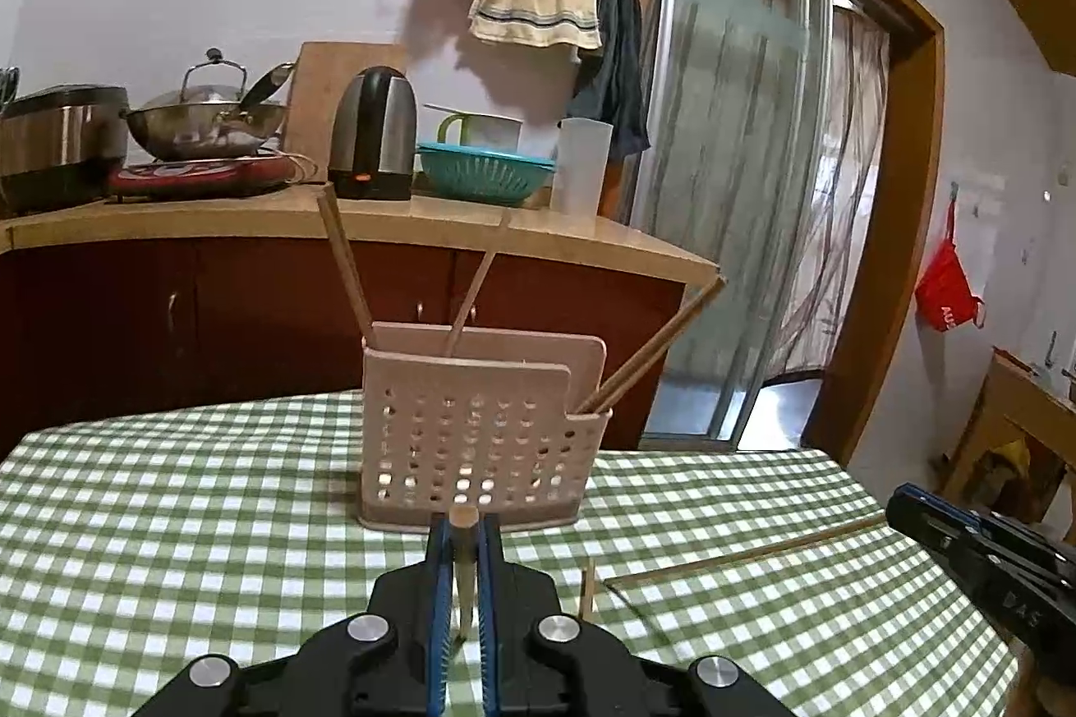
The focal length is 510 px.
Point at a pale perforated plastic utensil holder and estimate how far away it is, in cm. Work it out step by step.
Position in the image: (481, 425)
Edges: (363, 425), (603, 433)
Apparent size = √((603 − 363)² + (433 − 425)²) = 240 px
Physical size ≈ 17.7 cm
Depth = focal length × physical size / apparent size = 510 × 17.7 / 240 = 37.6 cm
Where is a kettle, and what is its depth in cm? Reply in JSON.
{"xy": [372, 154], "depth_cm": 71.8}
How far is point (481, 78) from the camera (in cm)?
102.1
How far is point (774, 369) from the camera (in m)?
1.87
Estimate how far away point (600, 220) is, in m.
1.01
